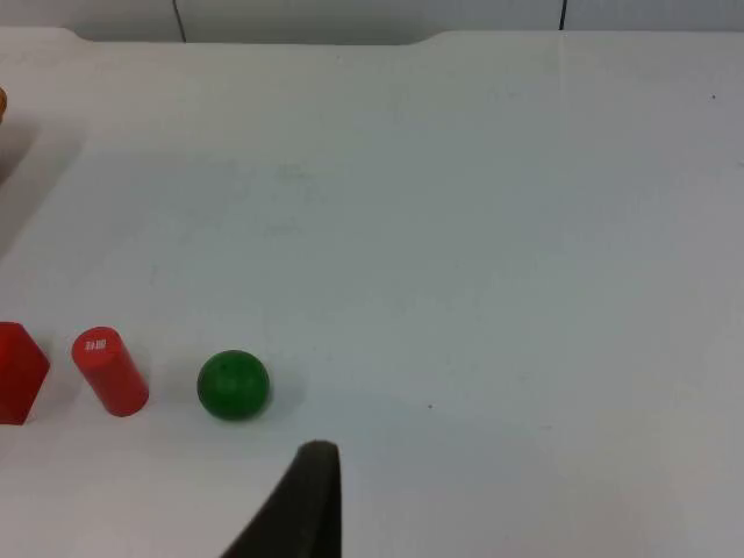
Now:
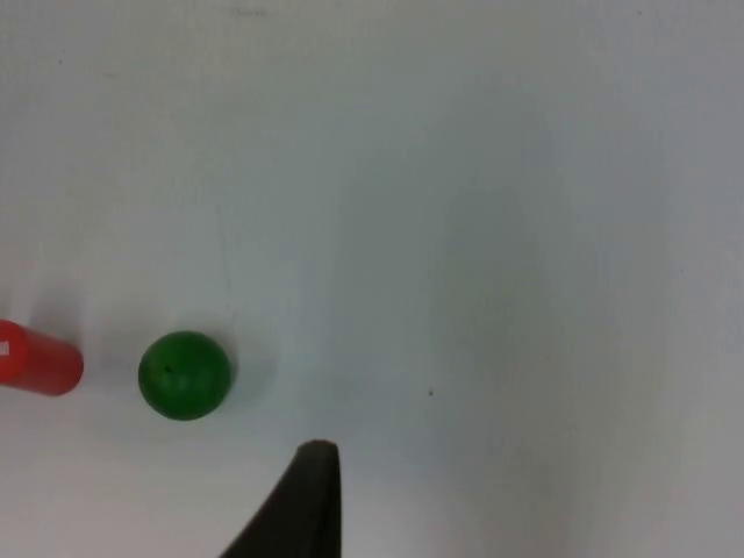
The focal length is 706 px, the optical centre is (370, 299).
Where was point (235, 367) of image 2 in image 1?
[272, 389]
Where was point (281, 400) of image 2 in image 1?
[310, 413]
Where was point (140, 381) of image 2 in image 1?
[198, 389]
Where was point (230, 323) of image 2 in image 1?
[270, 360]
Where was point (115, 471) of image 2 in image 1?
[168, 469]
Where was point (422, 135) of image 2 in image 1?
[419, 237]
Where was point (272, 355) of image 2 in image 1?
[303, 381]
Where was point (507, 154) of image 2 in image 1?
[483, 247]
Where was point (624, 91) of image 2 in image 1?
[567, 208]
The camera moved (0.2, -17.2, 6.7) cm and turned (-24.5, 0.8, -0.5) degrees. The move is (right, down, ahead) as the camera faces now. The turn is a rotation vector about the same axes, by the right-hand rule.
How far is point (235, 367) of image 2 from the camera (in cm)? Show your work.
Same point in image 1: (272, 389)
Lens distortion: small
Without the rotation = (272, 389) rotated by (24.5, -0.8, 0.5) degrees = (258, 79)
Shift in y = 79 - 367 = -288 px
Pixels from centre = 79 - 299 = -220 px
Depth = (focal length * move down - pixels from centre * move ahead) / shift = (706 * (-17.2) - (-220) * 6.7) / (-288) = (-12143.2 - (-1474)) / (-288) = -10669.2 / (-288) = 37.0 cm
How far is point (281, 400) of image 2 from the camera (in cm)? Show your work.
Same point in image 1: (310, 413)
Lens distortion: small
Without the rotation = (310, 413) rotated by (24.5, -0.8, 0.5) degrees = (299, 105)
Shift in y = 105 - 400 = -295 px
Pixels from centre = 105 - 299 = -194 px
Depth = (focal length * move down - pixels from centre * move ahead) / shift = (706 * (-17.2) - (-194) * 6.7) / (-295) = (-12143.2 - (-1299.8)) / (-295) = -10843.4 / (-295) = 36.8 cm
